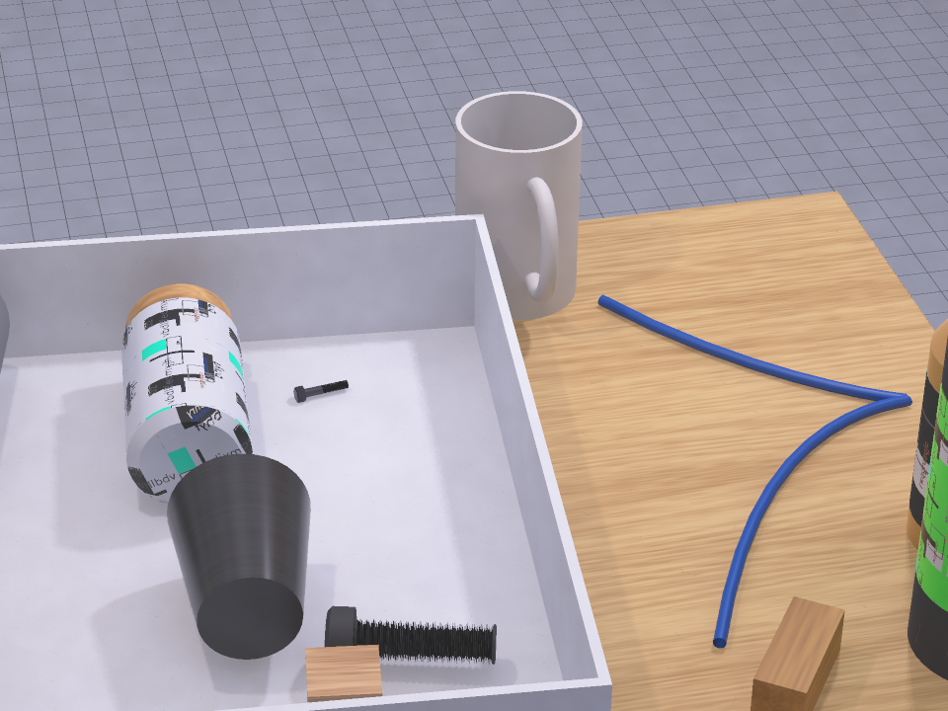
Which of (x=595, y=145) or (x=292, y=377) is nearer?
(x=292, y=377)

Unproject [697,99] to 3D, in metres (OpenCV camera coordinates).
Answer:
(0.266, -0.305, 3.042)

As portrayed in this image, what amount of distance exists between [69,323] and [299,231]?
14.0 centimetres

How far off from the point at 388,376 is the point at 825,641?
0.331 meters

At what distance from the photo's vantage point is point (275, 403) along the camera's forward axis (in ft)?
4.634

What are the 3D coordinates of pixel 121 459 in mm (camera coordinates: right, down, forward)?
(-188, 56, 1368)

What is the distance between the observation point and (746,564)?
1304 mm

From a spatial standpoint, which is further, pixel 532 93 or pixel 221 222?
pixel 221 222

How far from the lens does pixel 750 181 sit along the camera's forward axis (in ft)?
9.462

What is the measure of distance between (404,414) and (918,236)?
58.59 inches

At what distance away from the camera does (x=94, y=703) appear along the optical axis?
47.57 inches

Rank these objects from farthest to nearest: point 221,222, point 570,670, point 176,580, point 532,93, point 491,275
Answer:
point 221,222
point 532,93
point 491,275
point 176,580
point 570,670

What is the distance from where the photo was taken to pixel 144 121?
2.983 metres

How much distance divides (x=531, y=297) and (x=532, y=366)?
4.2 cm

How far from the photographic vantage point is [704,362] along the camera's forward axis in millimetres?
1455

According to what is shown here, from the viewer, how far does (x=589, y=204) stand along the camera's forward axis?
2.837 metres

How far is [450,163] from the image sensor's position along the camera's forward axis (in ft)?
9.549
